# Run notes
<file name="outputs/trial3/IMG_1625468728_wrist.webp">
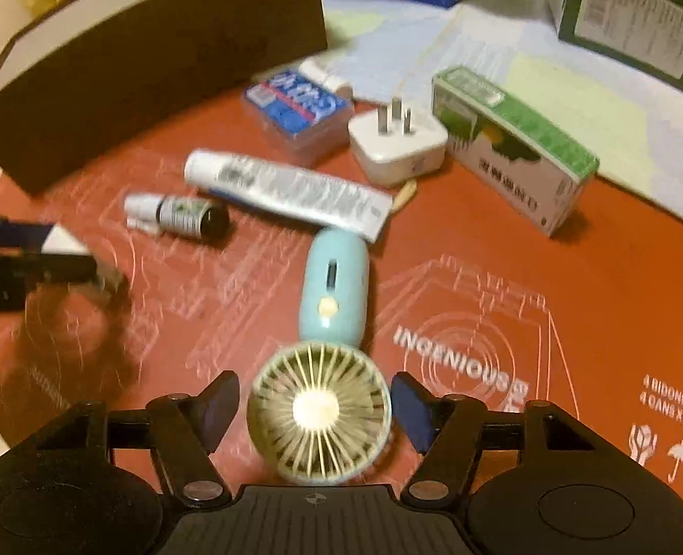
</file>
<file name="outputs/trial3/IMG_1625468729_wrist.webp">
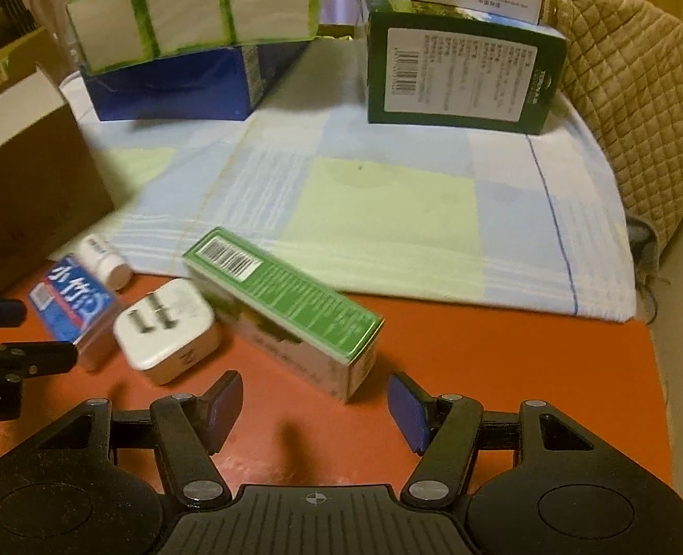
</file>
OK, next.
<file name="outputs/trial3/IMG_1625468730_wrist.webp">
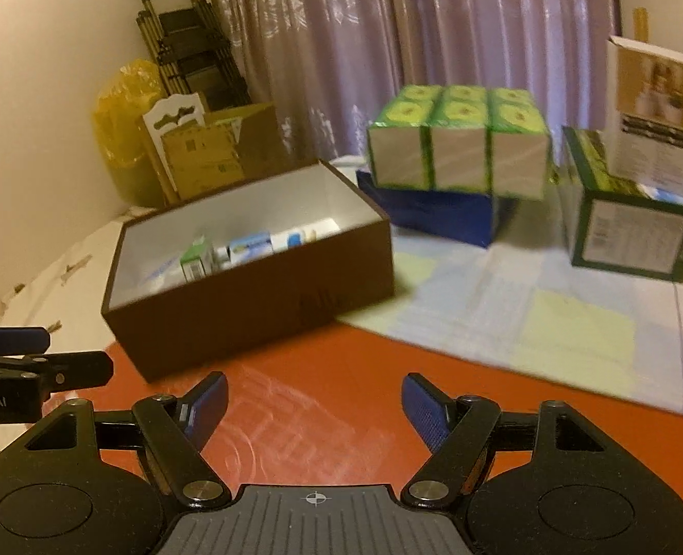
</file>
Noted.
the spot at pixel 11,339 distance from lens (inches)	6.6
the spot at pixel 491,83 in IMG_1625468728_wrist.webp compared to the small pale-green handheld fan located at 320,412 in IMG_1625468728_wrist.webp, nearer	small pale-green handheld fan located at 320,412 in IMG_1625468728_wrist.webp
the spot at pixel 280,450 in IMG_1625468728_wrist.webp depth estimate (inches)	5.2
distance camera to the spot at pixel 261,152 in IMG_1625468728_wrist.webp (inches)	10.9
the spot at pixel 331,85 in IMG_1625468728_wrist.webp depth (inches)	10.8
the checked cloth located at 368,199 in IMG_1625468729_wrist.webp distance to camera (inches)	12.2
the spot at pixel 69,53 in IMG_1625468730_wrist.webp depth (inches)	44.9
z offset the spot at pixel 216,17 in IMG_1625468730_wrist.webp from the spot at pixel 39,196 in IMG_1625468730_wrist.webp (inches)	18.1
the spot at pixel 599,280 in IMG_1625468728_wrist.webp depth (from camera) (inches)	8.1
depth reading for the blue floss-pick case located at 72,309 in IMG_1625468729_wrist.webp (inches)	8.3
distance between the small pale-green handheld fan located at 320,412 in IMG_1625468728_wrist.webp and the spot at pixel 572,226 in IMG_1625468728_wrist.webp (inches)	8.0
